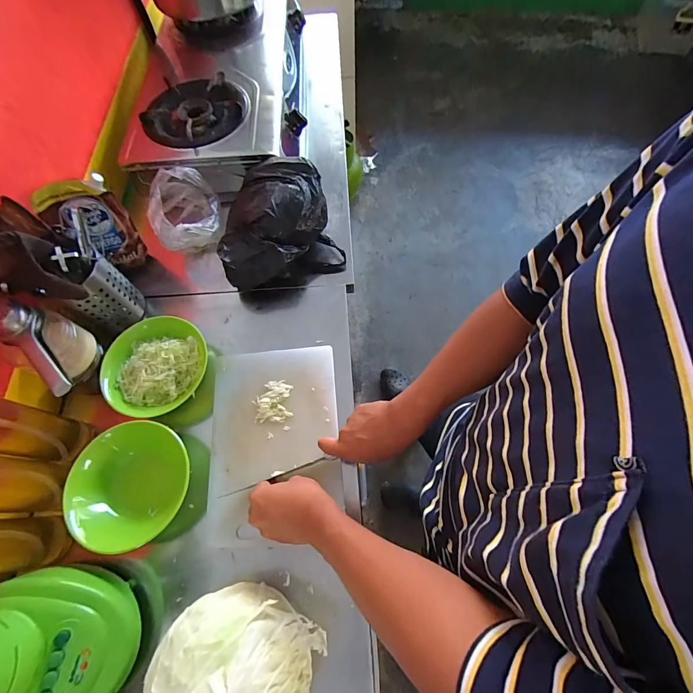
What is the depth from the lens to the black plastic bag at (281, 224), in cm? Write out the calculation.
Edges: (275, 157), (275, 286)
True span parallel to the image plane ≈ 24.8 cm
Span in pixels = 286 - 157 = 129 px
Focal length ≈ 340 px
Distance from the camera = focal length * true span / span in pixels = 340 * 24.8 / 129 = 65.4 cm
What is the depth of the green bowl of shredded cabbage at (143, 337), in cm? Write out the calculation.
Edges: (100, 367), (206, 367)
True span parallel to the image plane ≈ 17.8 cm
Span in pixels = 206 - 100 = 106 px
Distance from the camera = focal length * true span / span in pixels = 340 * 17.8 / 106 = 57.1 cm
